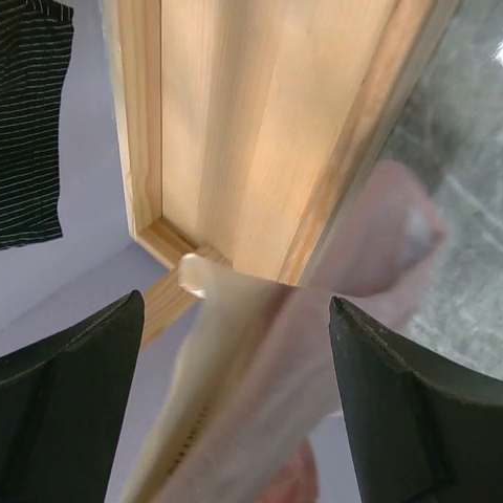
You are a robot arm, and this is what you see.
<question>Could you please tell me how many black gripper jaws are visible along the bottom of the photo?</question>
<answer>There are two black gripper jaws.</answer>
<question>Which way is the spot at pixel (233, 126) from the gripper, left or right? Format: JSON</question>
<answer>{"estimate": "left"}</answer>
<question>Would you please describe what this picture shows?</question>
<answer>A gripper's view shows a blurry, pale packet-like object in front of a light wooden structure, with a mottled grey surface to the right and a dark striped item at the upper left.</answer>
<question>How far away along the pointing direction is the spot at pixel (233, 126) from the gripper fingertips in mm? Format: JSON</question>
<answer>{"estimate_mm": 244}</answer>
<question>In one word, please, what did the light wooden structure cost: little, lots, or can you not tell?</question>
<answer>Unknown</answer>
